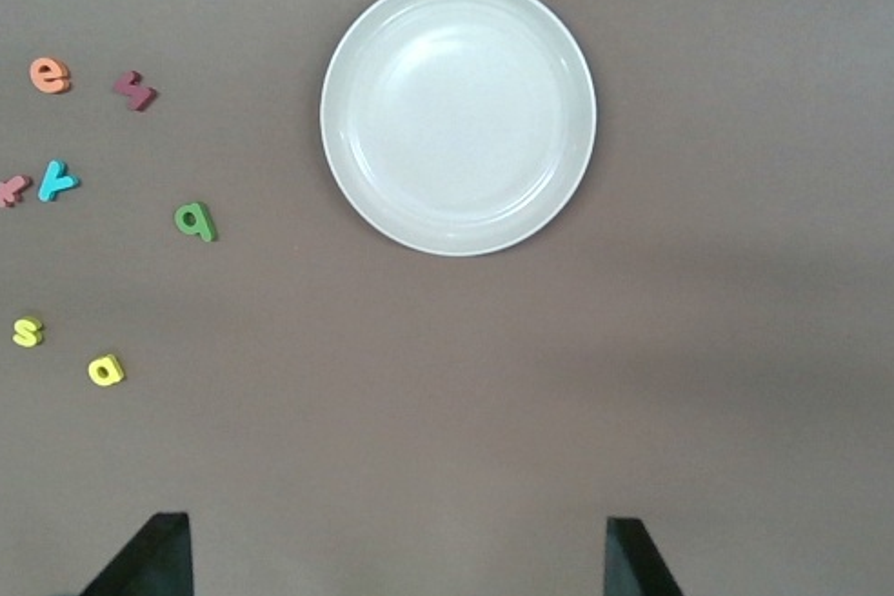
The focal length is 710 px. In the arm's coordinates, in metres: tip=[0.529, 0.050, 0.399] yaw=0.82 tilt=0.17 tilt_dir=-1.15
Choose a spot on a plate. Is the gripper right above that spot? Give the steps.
Plate: at (456, 91)
Going straight down, the gripper lands at: (465, 217)
Error right in the picture ≈ -0.006 m
Error up in the picture ≈ 0.094 m
Picture right, in the arm's axes = (cos(yaw), sin(yaw)) = (cos(0.82), sin(0.82)) = (0.682, 0.731)
Picture up, in the arm's axes = (-sin(yaw), cos(yaw)) = (-0.731, 0.682)
Move = error right · picture right + error up · picture up = -0.006 · (0.682, 0.731) + 0.094 · (-0.731, 0.682) = (-0.073, 0.060) m
Goal = tip + move = (0.529, 0.050) + (-0.073, 0.060) = (0.456, 0.110) m
Length of the move = √((-0.073)² + 0.060²) = 0.094 m
Lined up (within 0.02 m)? 0.094 ≥ 0.02, so no
